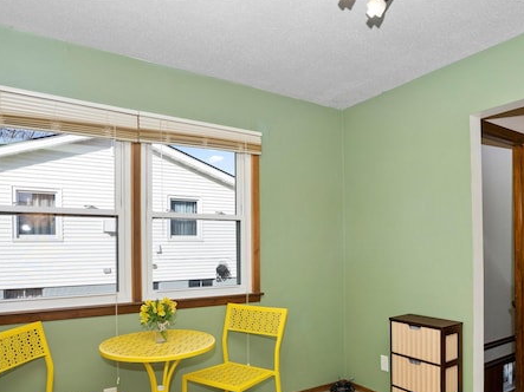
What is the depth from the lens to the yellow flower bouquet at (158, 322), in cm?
239.1
